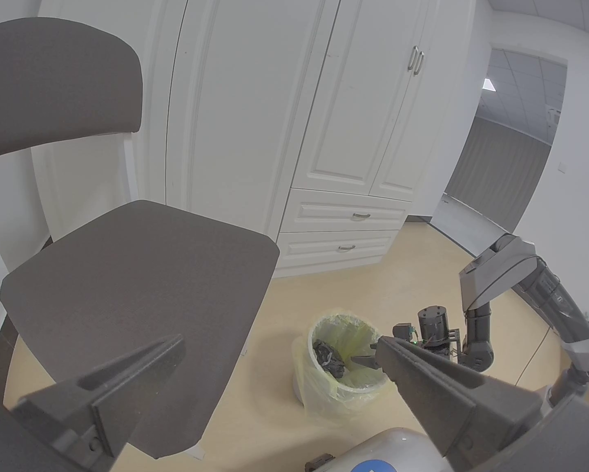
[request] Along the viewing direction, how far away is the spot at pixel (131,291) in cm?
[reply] From the look of it, the spot at pixel (131,291) is 22.0 centimetres from the camera.
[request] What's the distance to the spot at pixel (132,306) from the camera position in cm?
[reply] The camera is separated from the spot at pixel (132,306) by 20.4 centimetres.
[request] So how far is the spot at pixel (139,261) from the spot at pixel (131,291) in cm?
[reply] Straight-line distance, the spot at pixel (139,261) to the spot at pixel (131,291): 6.1 centimetres.
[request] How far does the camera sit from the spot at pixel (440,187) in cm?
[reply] The spot at pixel (440,187) lies at roughly 224.6 centimetres from the camera.
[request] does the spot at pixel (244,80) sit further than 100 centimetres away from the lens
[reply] No
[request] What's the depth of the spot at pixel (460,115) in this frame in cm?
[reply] Measured from the camera, the spot at pixel (460,115) is 172.5 centimetres away.
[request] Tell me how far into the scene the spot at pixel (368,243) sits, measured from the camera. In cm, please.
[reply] Looking through the camera, the spot at pixel (368,243) is about 113.1 centimetres away.
